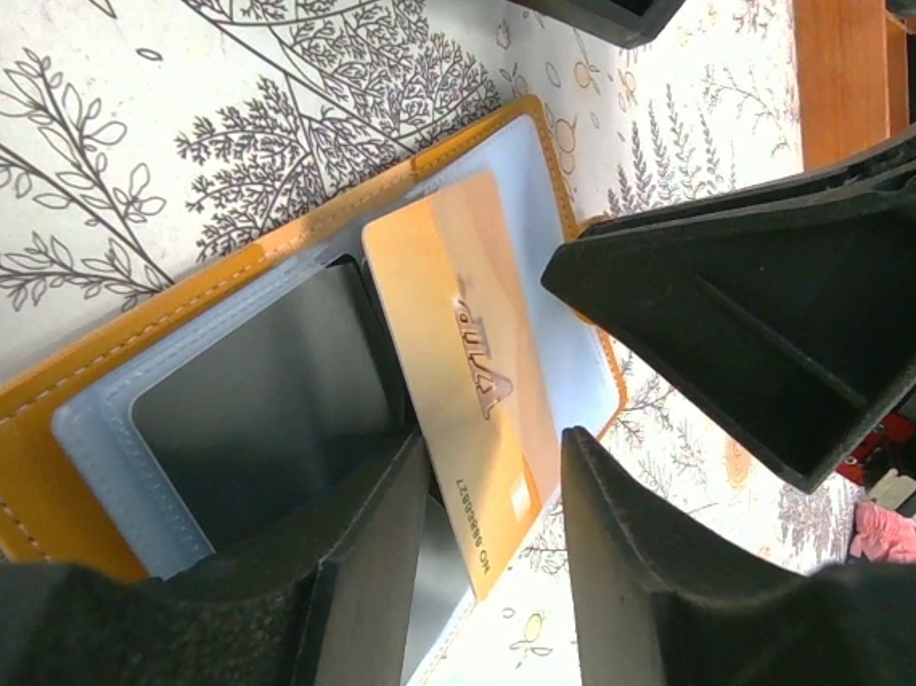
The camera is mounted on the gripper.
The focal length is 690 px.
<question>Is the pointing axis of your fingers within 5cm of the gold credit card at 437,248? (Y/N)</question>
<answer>Y.</answer>
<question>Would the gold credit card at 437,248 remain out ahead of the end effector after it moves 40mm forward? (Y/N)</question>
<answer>N.</answer>
